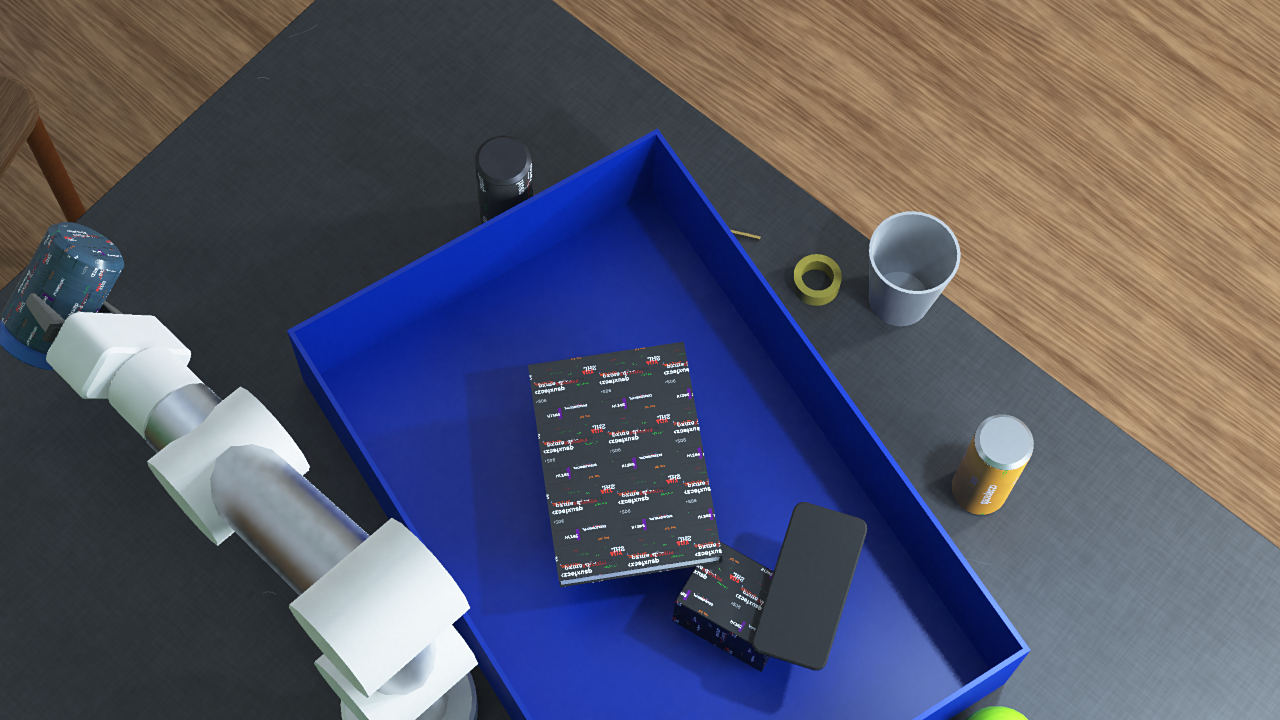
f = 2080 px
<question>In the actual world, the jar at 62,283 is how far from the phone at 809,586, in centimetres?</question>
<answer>About 71 centimeters.</answer>
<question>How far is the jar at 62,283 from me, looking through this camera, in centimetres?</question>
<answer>About 182 centimeters.</answer>
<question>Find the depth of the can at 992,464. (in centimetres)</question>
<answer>About 185 centimeters.</answer>
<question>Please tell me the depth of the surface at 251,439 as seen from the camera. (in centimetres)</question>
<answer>About 173 centimeters.</answer>
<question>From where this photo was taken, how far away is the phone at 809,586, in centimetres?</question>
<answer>About 185 centimeters.</answer>
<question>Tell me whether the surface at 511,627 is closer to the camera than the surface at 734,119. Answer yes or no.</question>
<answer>Yes.</answer>
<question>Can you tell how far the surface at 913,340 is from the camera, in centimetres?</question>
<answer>About 204 centimeters.</answer>
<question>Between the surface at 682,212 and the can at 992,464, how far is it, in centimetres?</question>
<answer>About 41 centimeters.</answer>
